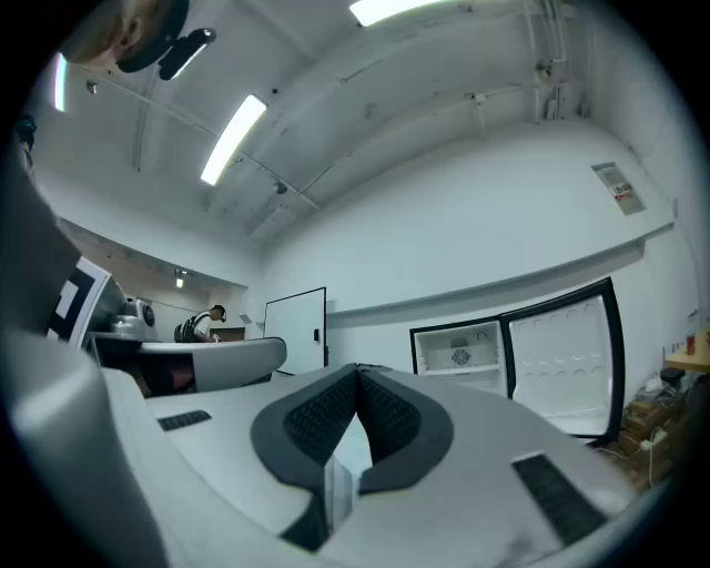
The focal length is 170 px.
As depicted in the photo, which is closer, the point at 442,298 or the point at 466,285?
the point at 466,285

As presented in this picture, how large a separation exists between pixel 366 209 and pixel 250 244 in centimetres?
256.7

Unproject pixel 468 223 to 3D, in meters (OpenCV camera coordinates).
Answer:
(0.911, -0.477, 1.168)

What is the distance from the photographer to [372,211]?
5.883ft

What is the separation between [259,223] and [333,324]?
2.350 meters

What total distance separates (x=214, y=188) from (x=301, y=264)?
6.333ft

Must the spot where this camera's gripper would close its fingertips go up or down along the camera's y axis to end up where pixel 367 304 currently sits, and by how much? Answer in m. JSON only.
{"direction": "down", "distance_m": 0.148}

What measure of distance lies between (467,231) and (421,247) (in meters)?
0.405

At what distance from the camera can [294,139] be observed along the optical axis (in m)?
1.501

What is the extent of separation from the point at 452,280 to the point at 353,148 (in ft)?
5.628

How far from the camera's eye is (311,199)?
7.441 ft

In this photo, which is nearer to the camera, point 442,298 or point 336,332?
point 442,298

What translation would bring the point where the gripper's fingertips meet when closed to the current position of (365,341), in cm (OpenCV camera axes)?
(9.8, 51.9, 146.8)

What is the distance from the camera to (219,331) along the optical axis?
11.404 ft

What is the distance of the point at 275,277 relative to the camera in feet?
8.549

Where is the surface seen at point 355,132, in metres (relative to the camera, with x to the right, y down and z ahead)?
(-0.006, -1.670, 1.500)

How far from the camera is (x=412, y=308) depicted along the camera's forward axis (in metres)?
1.402

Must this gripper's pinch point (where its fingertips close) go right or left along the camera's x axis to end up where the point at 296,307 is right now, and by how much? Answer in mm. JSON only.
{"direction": "left", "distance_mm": 668}

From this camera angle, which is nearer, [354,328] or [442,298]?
[442,298]

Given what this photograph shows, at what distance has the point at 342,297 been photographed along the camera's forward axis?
66.56 inches

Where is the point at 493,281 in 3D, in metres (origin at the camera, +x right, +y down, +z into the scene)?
(0.956, -0.008, 0.980)

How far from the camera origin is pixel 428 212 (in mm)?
1398

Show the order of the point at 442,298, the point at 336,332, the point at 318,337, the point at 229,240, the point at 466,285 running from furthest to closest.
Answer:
the point at 229,240 → the point at 336,332 → the point at 318,337 → the point at 442,298 → the point at 466,285

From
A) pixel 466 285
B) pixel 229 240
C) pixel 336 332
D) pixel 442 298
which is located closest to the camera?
pixel 466 285

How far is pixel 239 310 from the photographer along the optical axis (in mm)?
2854

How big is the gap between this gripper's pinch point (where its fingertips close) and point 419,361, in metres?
0.756

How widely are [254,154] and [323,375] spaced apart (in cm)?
253.5
